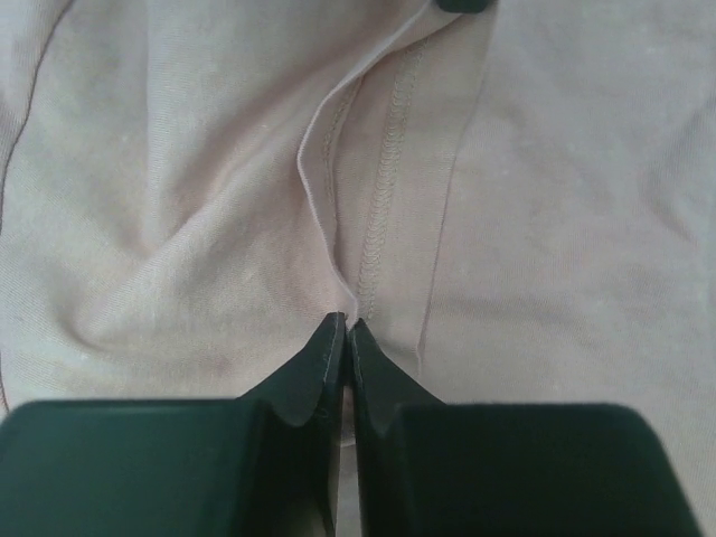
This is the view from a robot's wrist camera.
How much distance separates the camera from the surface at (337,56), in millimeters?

About 143 millimeters from the camera.

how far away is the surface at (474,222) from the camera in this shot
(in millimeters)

About 156 millimeters.

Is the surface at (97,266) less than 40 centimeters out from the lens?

Yes.

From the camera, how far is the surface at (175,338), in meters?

It's 0.144 meters away.

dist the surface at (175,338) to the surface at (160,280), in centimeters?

I get 2.0 centimeters.

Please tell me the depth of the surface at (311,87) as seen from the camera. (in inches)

I'd estimate 5.7 inches.

